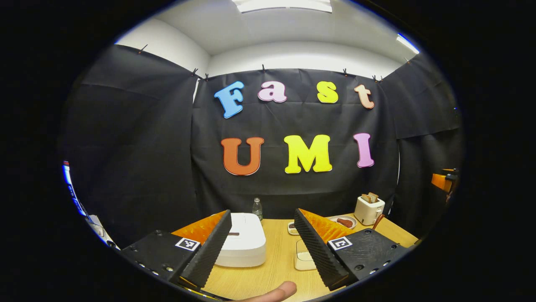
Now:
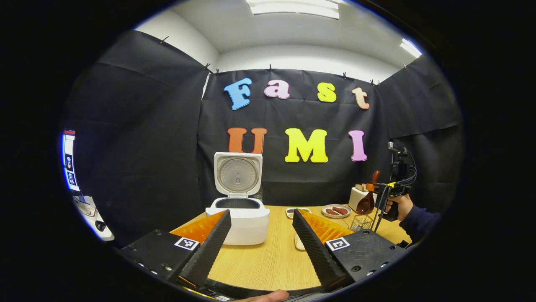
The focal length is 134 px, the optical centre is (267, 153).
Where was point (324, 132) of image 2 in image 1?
[327, 138]
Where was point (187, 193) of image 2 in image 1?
[186, 209]
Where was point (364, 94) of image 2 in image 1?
[367, 91]
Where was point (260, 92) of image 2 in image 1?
[253, 96]
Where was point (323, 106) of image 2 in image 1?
[324, 108]
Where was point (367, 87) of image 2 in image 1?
[370, 84]
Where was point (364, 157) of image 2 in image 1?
[371, 163]
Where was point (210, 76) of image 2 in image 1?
[199, 82]
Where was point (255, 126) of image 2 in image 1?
[250, 136]
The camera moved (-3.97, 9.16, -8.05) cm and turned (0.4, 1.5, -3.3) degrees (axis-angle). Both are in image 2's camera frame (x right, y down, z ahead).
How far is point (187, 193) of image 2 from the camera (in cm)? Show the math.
Match in image 1: (186, 209)
Lens distortion: too large to triangulate
Depth by eye ≈ 81.7 cm
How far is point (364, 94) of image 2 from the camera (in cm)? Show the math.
Match in image 1: (367, 91)
Lens distortion: too large to triangulate
Depth by eye ≈ 88.1 cm
